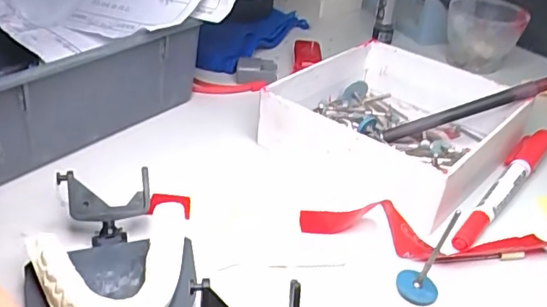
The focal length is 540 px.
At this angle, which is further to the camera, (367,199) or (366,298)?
(367,199)

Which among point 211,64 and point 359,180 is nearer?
point 359,180

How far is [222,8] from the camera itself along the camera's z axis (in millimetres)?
341

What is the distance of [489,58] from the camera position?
1.489 feet

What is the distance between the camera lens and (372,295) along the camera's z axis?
25.0cm

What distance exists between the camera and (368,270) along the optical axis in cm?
26.3

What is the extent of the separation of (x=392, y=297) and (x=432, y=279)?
0.072 ft

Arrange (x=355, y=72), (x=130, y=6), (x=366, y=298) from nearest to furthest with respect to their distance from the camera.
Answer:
(x=366, y=298) → (x=130, y=6) → (x=355, y=72)

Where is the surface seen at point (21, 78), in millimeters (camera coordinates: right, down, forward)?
(-124, -37, 264)

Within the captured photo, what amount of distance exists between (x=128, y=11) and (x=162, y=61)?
4.0 centimetres

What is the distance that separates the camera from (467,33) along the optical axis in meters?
0.47

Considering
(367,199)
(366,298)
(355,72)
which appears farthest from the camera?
(355,72)

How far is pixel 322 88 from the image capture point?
38.2 cm

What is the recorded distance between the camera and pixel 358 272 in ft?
0.86

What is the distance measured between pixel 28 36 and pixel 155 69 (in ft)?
0.28

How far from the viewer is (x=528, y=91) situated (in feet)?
1.11

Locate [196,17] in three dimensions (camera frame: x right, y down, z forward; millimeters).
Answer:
(-49, -86, 342)

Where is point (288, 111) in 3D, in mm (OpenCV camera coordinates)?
(9, -25, 327)

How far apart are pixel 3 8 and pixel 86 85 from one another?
0.12 metres

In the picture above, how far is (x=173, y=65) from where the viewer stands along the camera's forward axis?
1.179 ft

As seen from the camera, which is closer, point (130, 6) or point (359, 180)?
point (359, 180)

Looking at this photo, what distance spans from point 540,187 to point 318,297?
17.8cm
